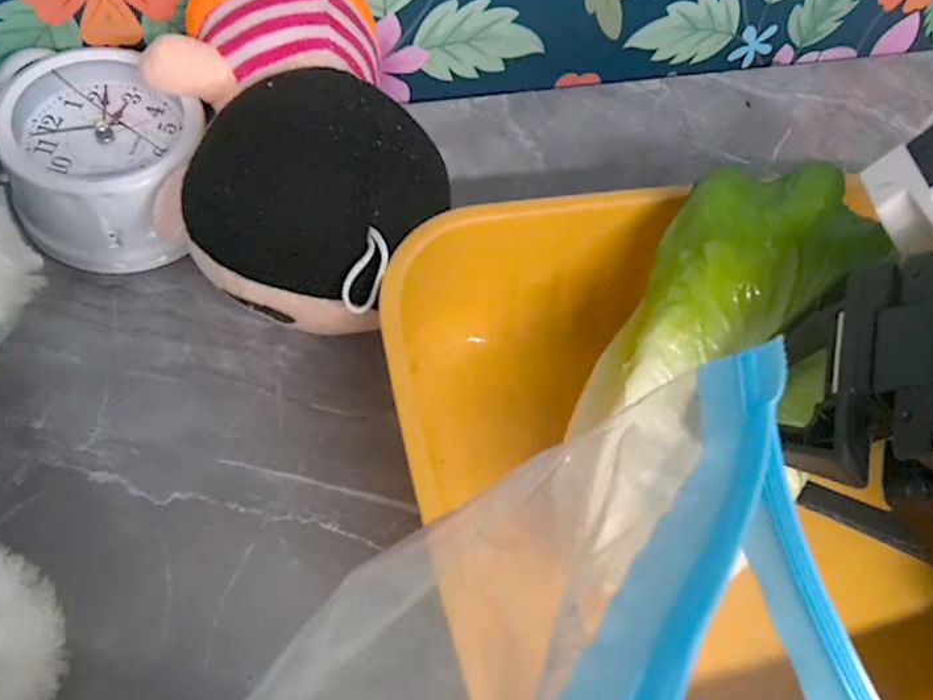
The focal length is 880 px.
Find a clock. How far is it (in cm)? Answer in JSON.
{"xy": [88, 153], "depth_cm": 35.8}
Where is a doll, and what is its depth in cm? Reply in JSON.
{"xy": [310, 201], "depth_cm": 33.5}
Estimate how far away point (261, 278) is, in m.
0.34
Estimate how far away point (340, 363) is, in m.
0.40
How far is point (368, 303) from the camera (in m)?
0.34
